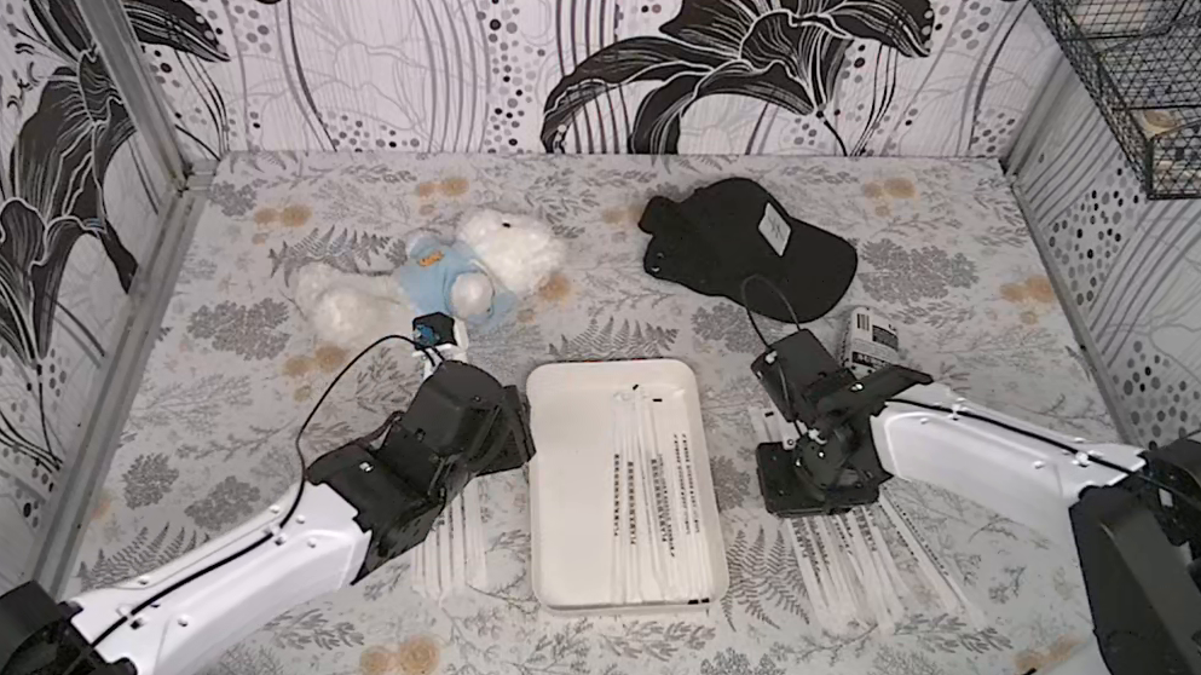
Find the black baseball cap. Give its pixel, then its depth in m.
(733, 240), 1.074 m
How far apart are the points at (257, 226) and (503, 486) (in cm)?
50.0
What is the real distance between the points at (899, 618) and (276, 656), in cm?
59.3
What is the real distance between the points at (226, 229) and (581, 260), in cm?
47.3
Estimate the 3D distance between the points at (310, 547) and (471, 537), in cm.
37.1
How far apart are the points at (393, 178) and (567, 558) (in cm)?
58.3
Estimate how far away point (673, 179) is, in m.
1.229
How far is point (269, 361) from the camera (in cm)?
104.2
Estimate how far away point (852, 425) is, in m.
0.660
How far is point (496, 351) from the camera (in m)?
1.049
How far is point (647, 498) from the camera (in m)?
0.919
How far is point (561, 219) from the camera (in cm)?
118.1
